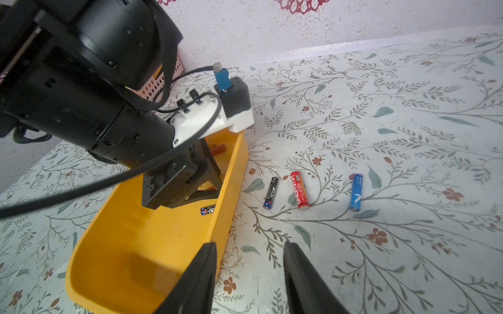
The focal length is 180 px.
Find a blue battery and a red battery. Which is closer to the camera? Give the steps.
Blue battery: at (355, 205), depth ≈ 19.7 cm
Red battery: at (299, 190), depth ≈ 22.1 cm
Depths: 19.7 < 22.1
Closer to the camera: blue battery
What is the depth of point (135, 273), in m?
0.224
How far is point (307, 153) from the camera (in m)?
0.267
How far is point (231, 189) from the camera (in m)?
0.209
